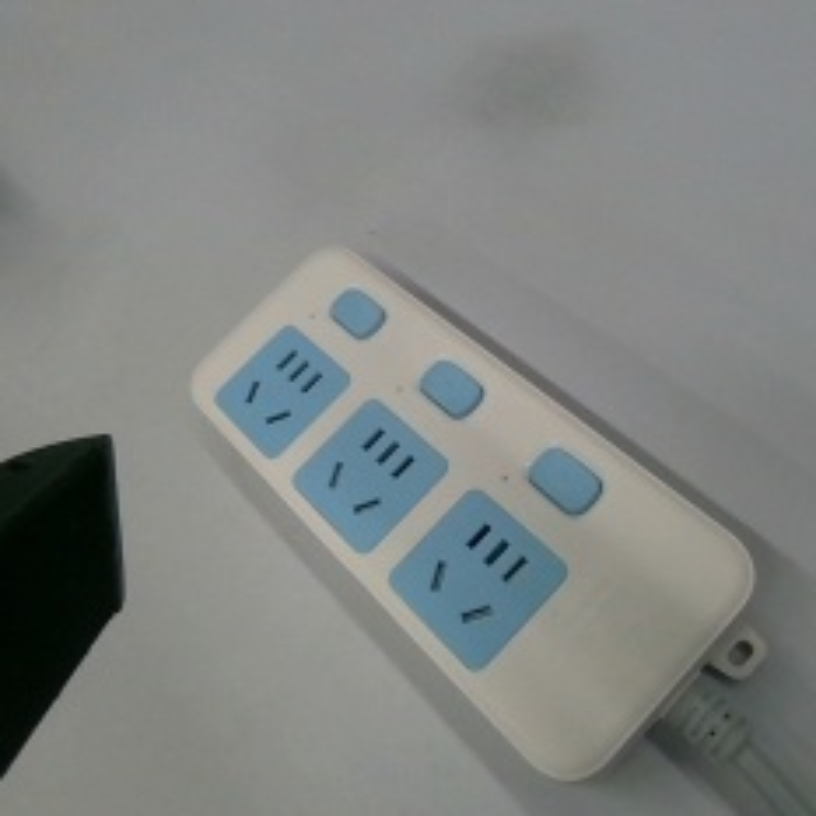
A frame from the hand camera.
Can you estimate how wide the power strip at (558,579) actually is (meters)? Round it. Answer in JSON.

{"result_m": 0.07}

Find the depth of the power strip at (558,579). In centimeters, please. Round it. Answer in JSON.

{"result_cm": 18}

